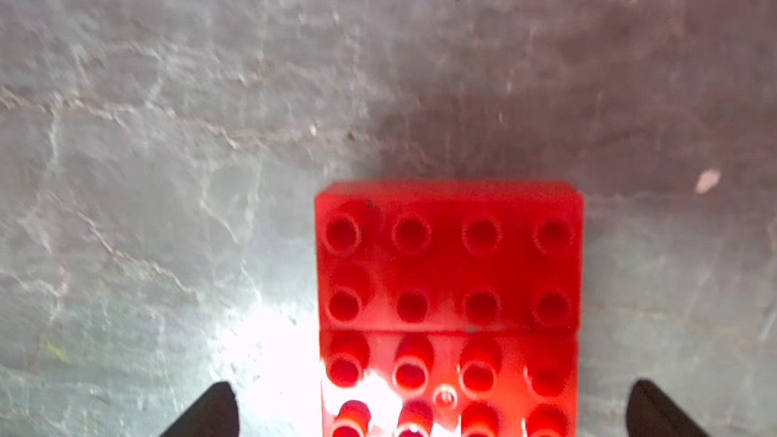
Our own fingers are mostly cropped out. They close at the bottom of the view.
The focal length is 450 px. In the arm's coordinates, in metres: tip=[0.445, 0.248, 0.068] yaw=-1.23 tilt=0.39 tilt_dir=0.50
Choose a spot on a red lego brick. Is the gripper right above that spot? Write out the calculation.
Red lego brick: at (434, 257)
Where the gripper would land: (439, 373)
Error right in the picture ≈ -0.001 m
Error up in the picture ≈ 0.027 m
Picture right, in the arm's axes = (cos(yaw), sin(yaw)) = (cos(-1.23), sin(-1.23)) = (0.334, -0.942)
Picture up, in the arm's axes = (-sin(yaw), cos(yaw)) = (0.942, 0.334)
Move = error right × picture right + error up × picture up = -0.001 × (0.334, -0.942) + 0.027 × (0.942, 0.334) = (0.025, 0.010) m
New position = tip + move = (0.445, 0.248) + (0.025, 0.010) = (0.470, 0.258) m
Length of the move = √(0.025² + 0.010²) = 0.027 m
Lined up (within 0.02 m)? 0.027 ≥ 0.02, so no
